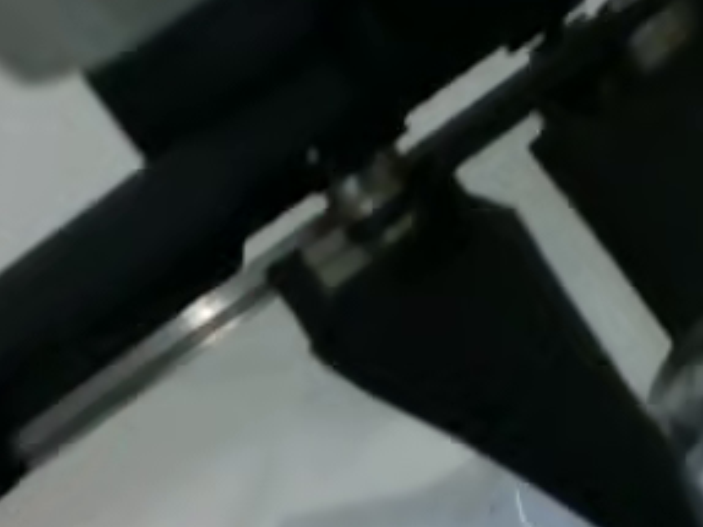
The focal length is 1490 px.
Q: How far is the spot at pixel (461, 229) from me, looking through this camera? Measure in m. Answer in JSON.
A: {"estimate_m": 0.147}
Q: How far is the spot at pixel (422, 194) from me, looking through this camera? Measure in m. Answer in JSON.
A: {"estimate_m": 0.147}
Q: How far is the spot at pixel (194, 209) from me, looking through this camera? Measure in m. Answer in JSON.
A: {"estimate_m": 0.138}
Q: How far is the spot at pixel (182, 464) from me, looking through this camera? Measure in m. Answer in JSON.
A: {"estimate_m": 0.350}
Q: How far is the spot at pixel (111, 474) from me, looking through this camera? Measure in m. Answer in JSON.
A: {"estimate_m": 0.360}
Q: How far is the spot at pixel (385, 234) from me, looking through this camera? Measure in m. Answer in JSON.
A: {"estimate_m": 0.147}
